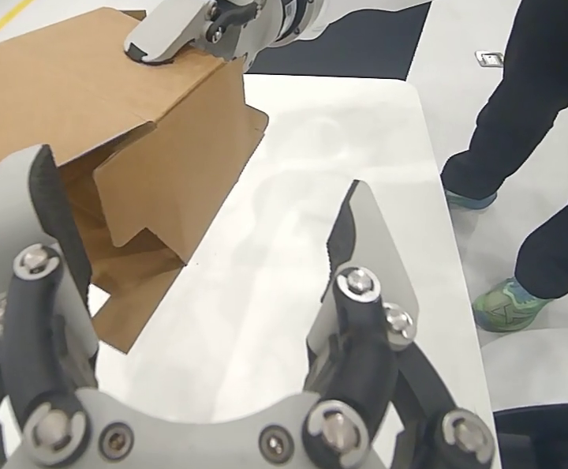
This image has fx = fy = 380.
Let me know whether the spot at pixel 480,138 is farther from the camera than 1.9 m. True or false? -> False.
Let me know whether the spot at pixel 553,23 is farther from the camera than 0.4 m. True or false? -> True.
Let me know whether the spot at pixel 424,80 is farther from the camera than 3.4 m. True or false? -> False.
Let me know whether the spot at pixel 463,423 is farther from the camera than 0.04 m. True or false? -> True.
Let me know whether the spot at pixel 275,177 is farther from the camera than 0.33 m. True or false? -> True.
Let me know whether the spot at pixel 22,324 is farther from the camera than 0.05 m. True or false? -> True.
